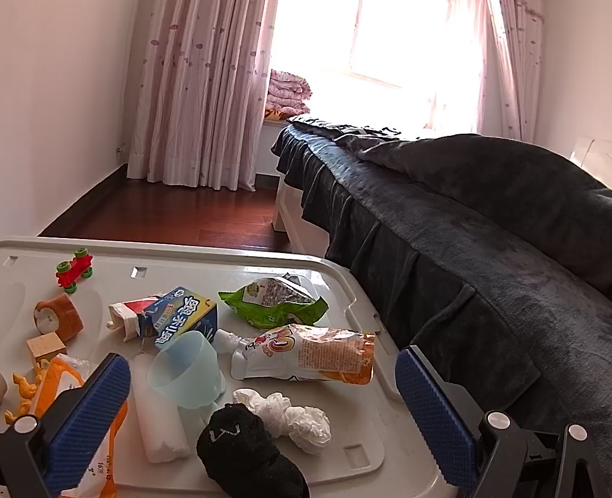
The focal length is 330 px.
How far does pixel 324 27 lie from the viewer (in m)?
2.214

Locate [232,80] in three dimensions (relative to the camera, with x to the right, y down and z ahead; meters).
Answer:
(-0.395, -0.973, 1.678)

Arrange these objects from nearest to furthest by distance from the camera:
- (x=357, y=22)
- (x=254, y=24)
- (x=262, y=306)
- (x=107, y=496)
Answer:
1. (x=107, y=496)
2. (x=262, y=306)
3. (x=254, y=24)
4. (x=357, y=22)

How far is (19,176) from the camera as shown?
28.55 inches

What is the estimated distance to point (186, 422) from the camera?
9.42 inches

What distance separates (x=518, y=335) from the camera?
0.244 m

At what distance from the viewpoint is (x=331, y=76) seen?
2412 millimetres

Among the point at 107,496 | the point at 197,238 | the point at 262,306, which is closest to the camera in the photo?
the point at 107,496

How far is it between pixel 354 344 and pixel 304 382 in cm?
6.7

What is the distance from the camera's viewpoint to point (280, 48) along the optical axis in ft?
7.175

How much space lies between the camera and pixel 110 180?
5.252 ft

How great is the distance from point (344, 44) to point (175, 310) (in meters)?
2.706

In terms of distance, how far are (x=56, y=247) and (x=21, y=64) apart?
0.730m

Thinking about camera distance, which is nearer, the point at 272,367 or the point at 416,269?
the point at 272,367

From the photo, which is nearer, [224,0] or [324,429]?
[324,429]

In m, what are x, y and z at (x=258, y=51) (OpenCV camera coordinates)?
(-0.240, -1.167, 1.675)

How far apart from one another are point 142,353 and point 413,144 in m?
0.530

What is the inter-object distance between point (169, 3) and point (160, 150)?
945 mm

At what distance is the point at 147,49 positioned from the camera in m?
1.500

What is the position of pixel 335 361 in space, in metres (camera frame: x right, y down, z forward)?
(0.029, 0.103, 0.291)

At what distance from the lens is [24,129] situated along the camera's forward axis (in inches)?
27.60

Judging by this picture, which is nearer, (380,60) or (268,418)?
(268,418)

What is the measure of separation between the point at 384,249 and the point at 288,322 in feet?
0.615
